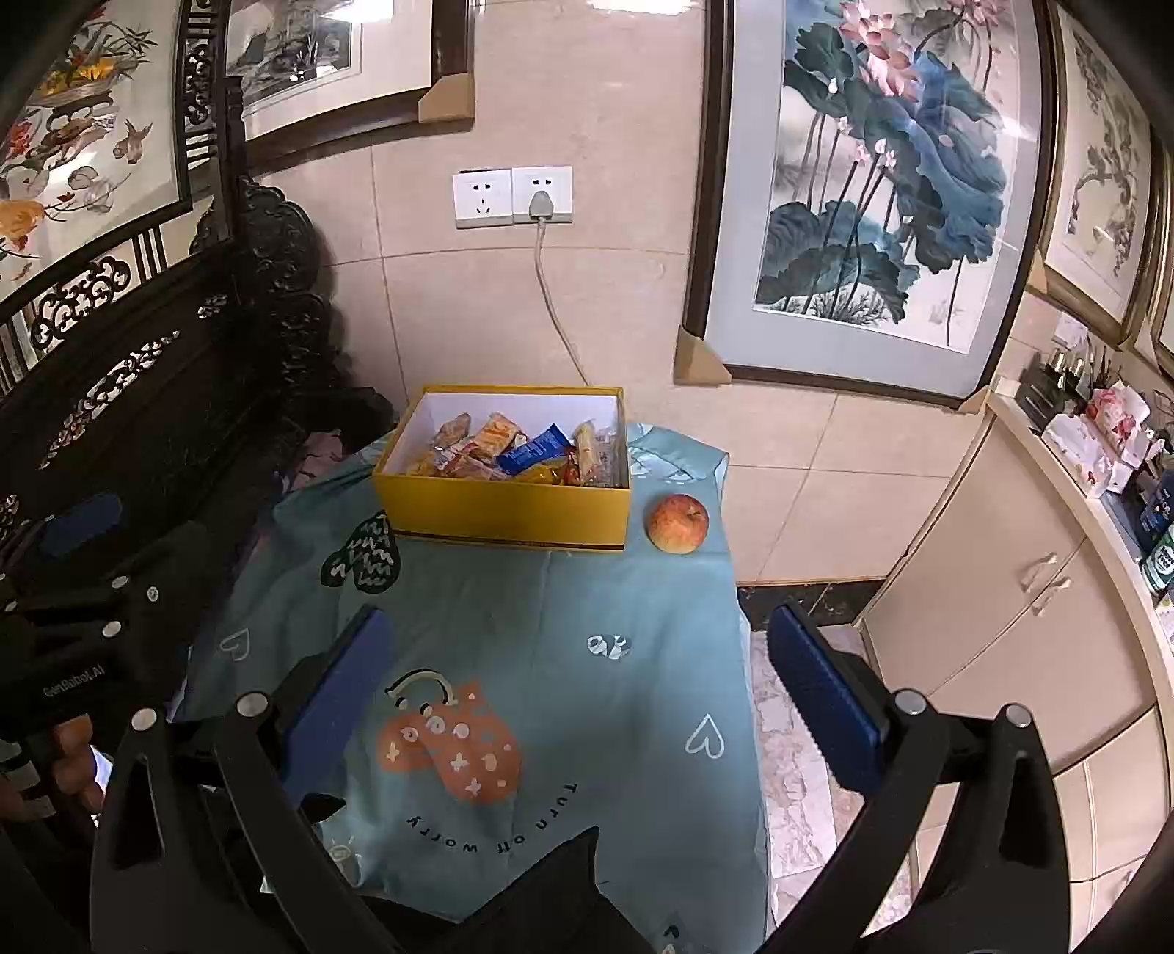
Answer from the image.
> Looking at this photo, what's the depth of the yellow box?
53.8 centimeters.
> What's the grasp width for the red apple?
8.1 centimeters.
> Straight-line distance, the teal cloth near column 551, row 632 to the red apple near column 677, row 522?
20.5 centimeters.
> depth from camera for the teal cloth
50.3 centimeters.
